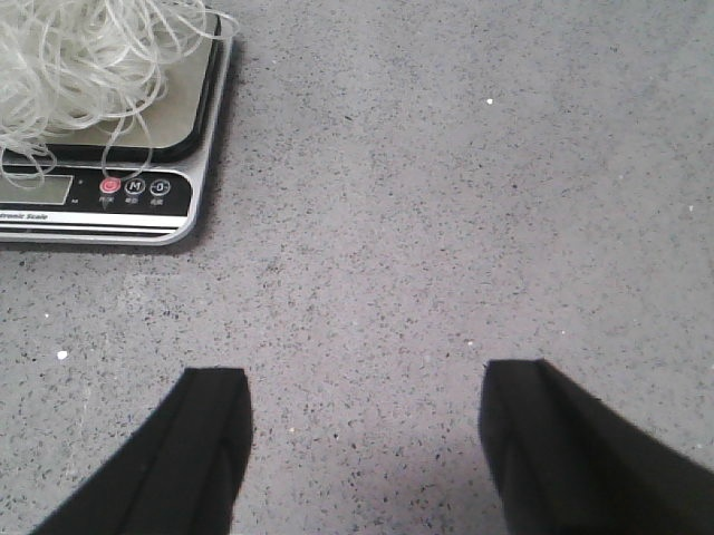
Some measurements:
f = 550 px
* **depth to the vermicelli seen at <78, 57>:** 32 cm
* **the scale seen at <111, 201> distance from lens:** 32 cm
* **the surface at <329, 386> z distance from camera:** 29 cm
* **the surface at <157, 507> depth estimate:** 7 cm
